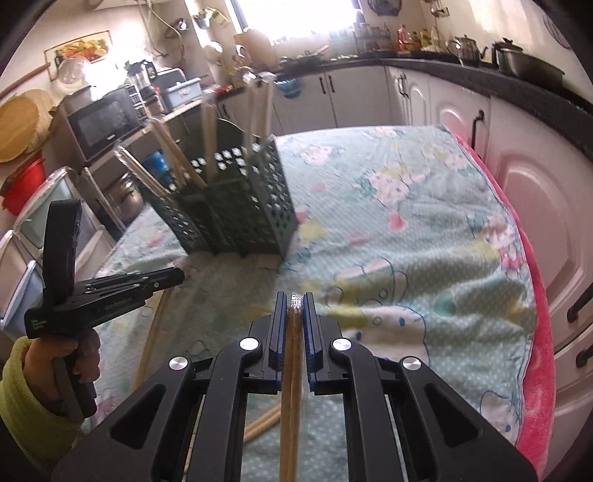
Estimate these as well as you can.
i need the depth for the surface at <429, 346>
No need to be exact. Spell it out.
six inches
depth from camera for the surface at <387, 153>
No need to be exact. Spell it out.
fifteen inches
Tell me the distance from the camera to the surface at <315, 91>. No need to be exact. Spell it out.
fifty-one inches
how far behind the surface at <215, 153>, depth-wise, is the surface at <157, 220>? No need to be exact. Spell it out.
nine inches
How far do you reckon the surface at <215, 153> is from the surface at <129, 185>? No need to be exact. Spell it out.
thirty-eight inches
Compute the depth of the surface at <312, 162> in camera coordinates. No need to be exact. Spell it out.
seventeen inches
